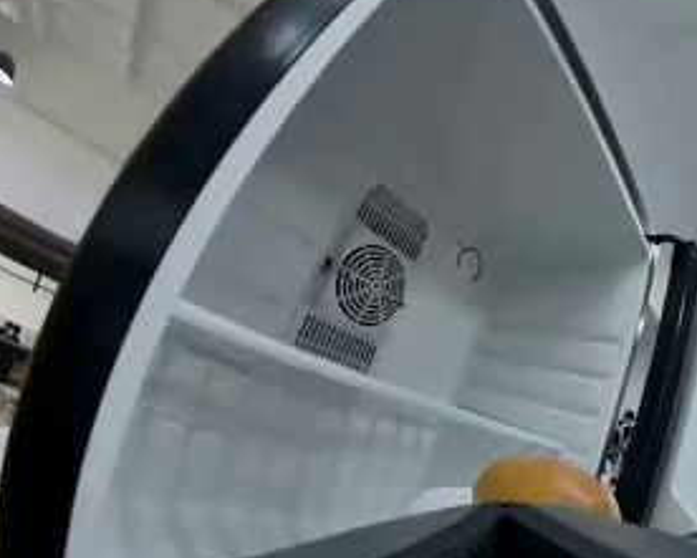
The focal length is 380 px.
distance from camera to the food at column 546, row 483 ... 0.169 meters
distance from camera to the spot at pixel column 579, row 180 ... 0.285 meters
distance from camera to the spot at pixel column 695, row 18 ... 1.563 meters
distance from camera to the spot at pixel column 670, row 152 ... 2.347 meters
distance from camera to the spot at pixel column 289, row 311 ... 0.345 meters
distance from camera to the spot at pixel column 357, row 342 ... 0.380 meters
